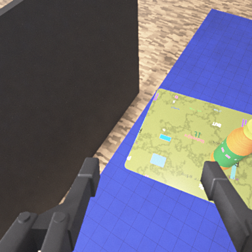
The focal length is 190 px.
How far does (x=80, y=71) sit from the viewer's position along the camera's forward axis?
0.678m

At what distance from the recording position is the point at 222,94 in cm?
46.7

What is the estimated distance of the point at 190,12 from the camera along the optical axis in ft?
5.632

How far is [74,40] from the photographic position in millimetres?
588

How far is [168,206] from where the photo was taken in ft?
1.165

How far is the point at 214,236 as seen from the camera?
325 millimetres

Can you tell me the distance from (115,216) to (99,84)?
591mm

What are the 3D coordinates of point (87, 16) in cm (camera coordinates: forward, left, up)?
(58.7, 11.9, 33.7)

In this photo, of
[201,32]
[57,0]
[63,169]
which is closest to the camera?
[57,0]

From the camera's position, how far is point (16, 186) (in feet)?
2.179

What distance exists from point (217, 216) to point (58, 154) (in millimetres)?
640

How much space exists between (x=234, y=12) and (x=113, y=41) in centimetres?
153.7

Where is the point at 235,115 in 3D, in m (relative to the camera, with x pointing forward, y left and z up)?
(0.434, -0.259, 0.024)

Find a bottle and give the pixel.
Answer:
[240, 143]

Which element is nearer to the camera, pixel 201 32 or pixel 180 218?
pixel 180 218

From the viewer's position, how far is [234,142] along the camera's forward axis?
0.969 feet

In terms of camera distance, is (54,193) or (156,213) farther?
(54,193)

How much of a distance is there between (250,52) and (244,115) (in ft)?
0.737
